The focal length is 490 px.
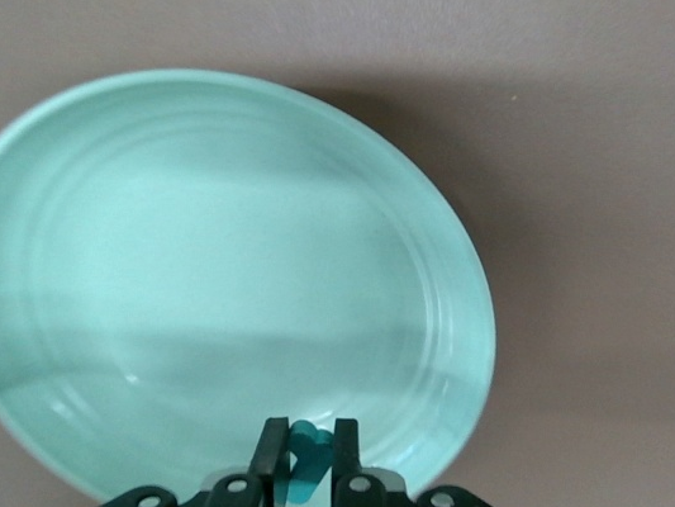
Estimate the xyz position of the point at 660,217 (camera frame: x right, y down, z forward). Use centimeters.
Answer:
(11.3, -1.3, 17.0)

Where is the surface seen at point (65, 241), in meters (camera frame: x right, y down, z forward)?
(-0.101, -0.004, 0.182)

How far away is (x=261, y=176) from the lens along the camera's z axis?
168 mm

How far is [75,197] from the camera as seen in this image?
0.568 feet

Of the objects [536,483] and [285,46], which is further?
[536,483]

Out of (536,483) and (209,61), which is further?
(536,483)

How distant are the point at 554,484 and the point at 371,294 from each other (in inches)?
5.24

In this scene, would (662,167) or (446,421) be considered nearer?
(662,167)

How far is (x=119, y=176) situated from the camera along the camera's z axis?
0.171m

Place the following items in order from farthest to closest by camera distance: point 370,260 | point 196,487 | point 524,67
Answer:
point 196,487, point 370,260, point 524,67

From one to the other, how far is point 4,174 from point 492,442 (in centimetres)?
21.7

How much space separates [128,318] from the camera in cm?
19.7

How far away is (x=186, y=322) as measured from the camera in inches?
7.70

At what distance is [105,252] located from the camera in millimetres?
185

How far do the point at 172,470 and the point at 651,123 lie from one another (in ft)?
0.775

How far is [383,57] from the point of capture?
156 millimetres

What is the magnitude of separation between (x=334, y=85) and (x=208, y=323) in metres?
0.103

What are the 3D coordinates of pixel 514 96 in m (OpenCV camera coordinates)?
(0.057, -0.050, 0.158)

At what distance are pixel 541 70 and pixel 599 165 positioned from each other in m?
0.038

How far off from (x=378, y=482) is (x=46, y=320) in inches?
5.94

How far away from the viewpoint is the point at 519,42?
151 millimetres

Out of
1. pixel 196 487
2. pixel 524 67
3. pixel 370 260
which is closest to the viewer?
pixel 524 67

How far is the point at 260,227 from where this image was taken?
0.577ft
